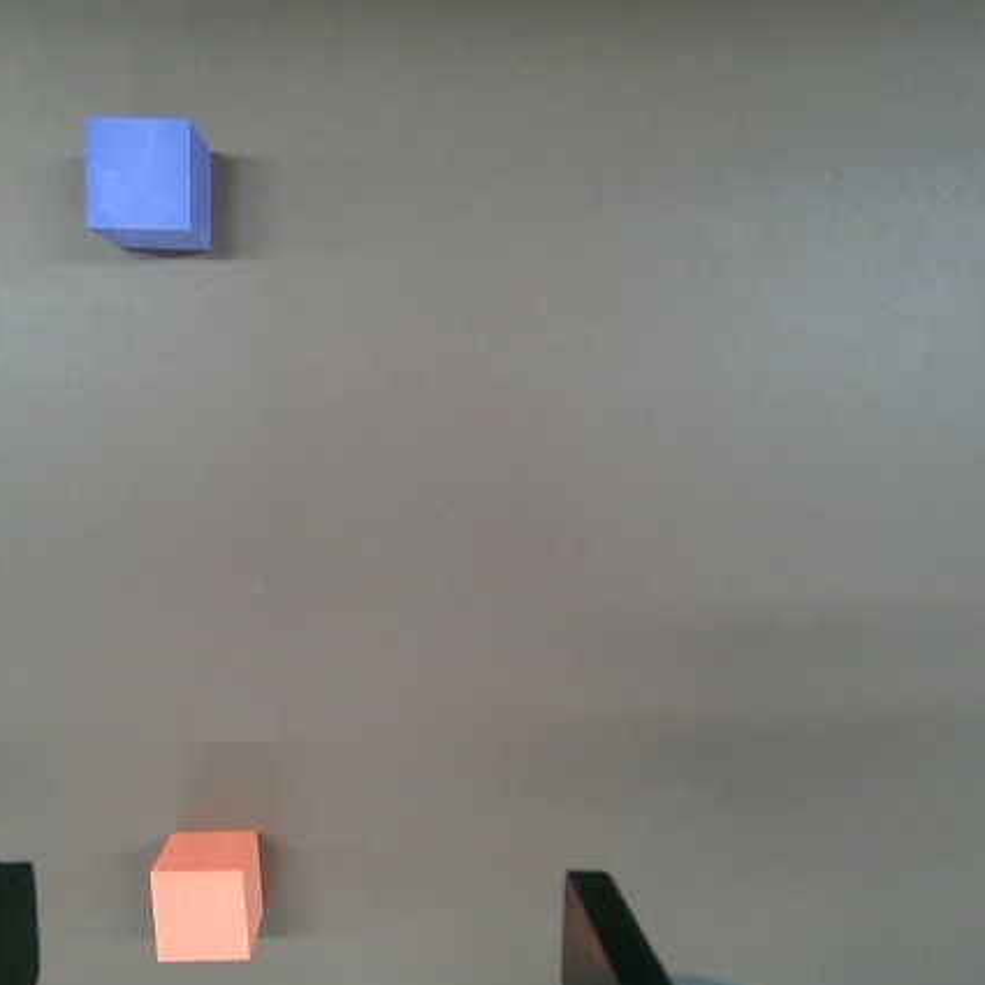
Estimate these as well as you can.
How wide must the gripper open to fit around the blue block, in inches? Roughly is fine. -> Approx. 3 in.
